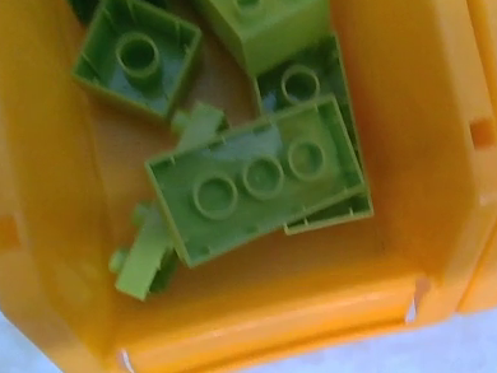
If rows were numbered upward starting from the bottom edge, which of the lime green brick at [282, 168] or the stray lime brick at [138, 60] would be in a lower-numbered row?
Options: the stray lime brick | the lime green brick
the lime green brick
Reading this image like a line of English text, which would you reach first, the stray lime brick at [138, 60] or the lime green brick at [282, 168]?
Options: the lime green brick | the stray lime brick
the stray lime brick
To group a napkin with the stray lime brick at [138, 60], which side of the photo, right or left, should it be placed on?
Options: right | left
left
